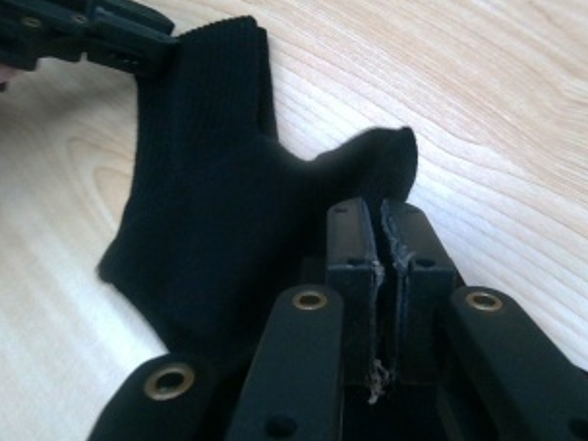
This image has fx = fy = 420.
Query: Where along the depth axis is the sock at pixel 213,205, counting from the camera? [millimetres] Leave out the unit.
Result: 191
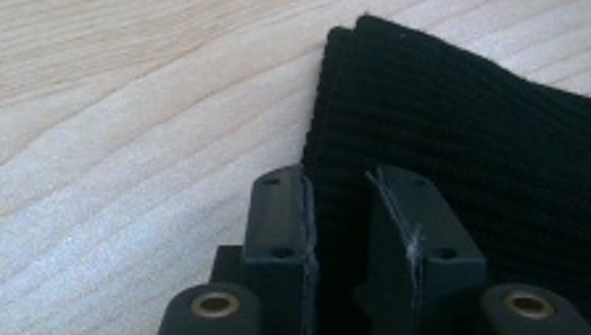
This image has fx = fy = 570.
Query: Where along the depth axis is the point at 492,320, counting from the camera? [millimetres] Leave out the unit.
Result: 65
